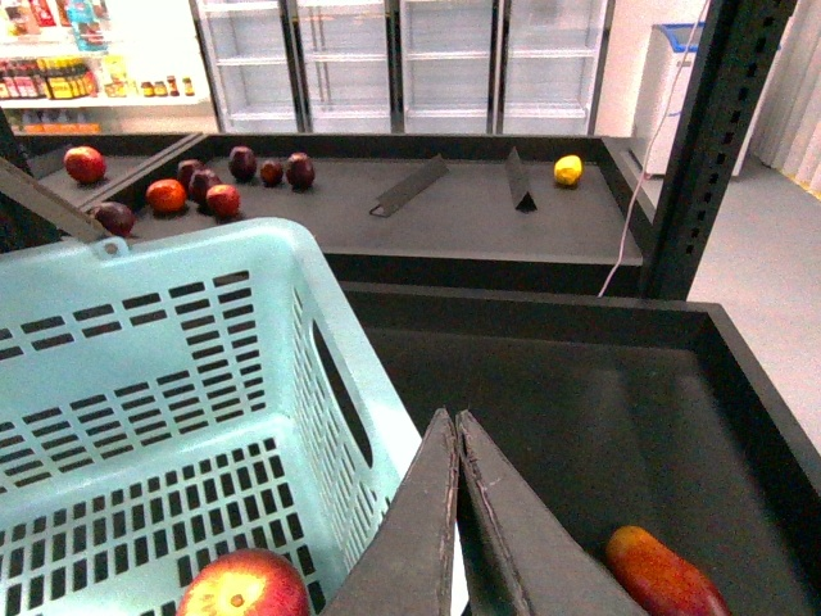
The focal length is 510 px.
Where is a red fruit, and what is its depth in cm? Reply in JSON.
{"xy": [84, 163], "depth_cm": 145.9}
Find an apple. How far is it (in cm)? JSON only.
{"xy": [244, 585], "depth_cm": 29.3}
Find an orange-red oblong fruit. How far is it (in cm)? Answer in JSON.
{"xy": [662, 571], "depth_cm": 45.2}
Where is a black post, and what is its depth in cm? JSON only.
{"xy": [712, 143], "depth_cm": 63.9}
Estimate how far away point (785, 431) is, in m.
0.57
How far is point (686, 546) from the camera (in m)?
0.51
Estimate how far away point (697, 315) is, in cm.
74.3
